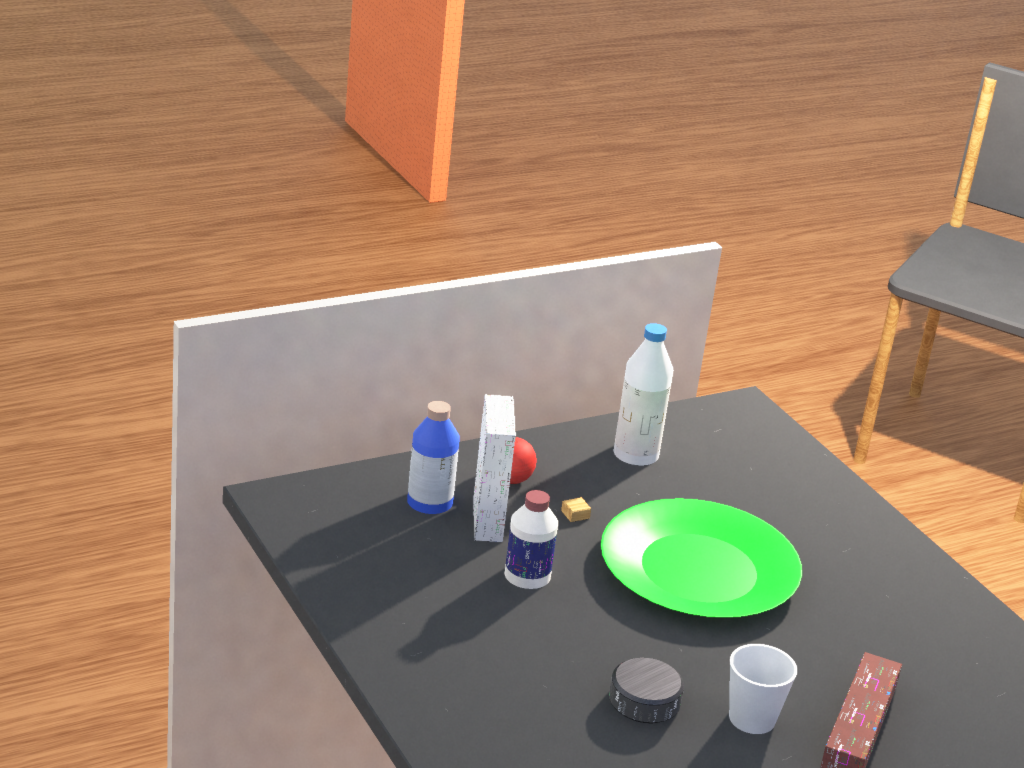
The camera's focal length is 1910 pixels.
Seen from the camera, which is farther off, the box @ (862, 713) or pixel (610, 123)? Pixel (610, 123)
How far is pixel (594, 573) from where the picture was taken? In cm, please. A rough figure will do. Write numbers in words. Two hundred forty-six centimetres
What distance separates the bottle @ (644, 400) from the box @ (862, 713)? In cm, please. A rough figure will do. Write numbers in words. Sixty-one centimetres
What distance is the bottle @ (644, 400) from the camera at? In cm, please. A rough figure will do. Write numbers in words. Two hundred sixty-four centimetres
